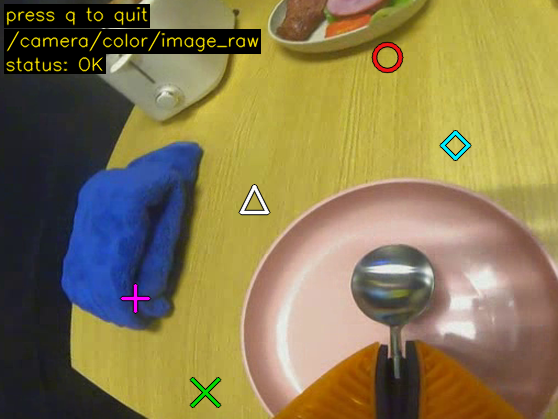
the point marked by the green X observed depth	278 millimeters
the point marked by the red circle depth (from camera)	304 millimeters
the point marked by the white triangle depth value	320 millimeters
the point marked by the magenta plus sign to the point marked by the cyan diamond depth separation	62 millimeters
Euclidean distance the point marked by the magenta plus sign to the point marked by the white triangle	148 millimeters
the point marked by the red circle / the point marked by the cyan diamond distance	137 millimeters
